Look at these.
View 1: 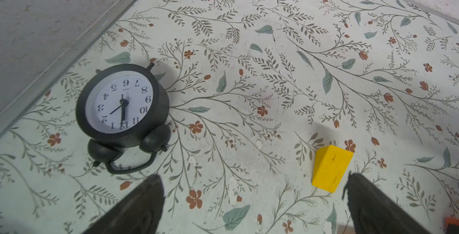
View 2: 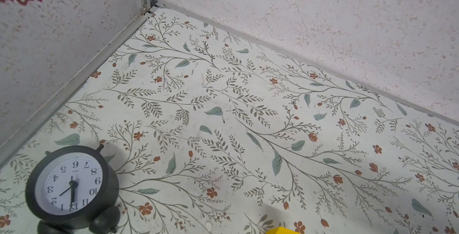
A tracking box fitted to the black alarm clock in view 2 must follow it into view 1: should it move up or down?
Up
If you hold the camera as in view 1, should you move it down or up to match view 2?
Up
